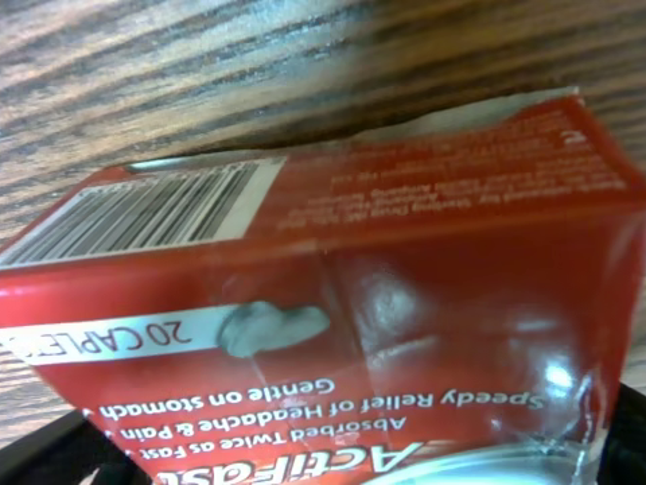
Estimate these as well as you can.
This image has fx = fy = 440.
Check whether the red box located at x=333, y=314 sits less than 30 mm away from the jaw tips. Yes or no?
no

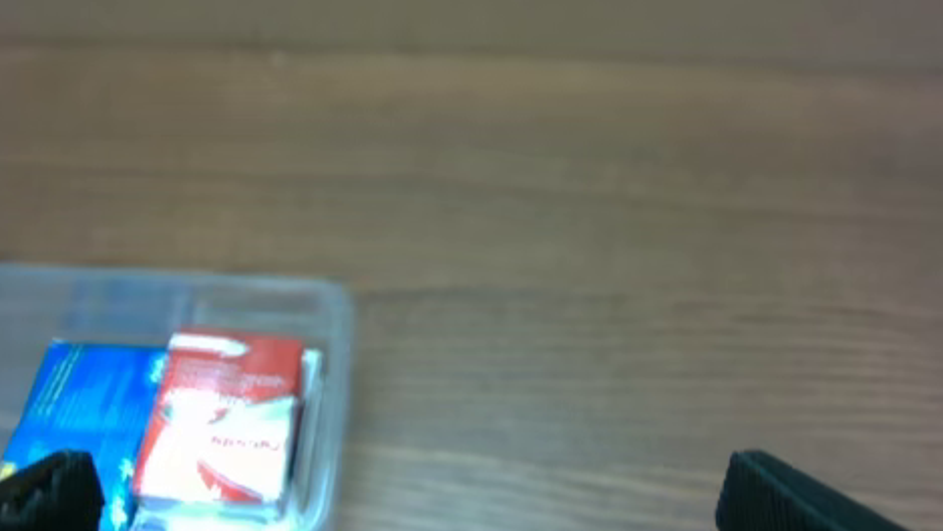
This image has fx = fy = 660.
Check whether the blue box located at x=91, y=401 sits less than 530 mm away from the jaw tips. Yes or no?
yes

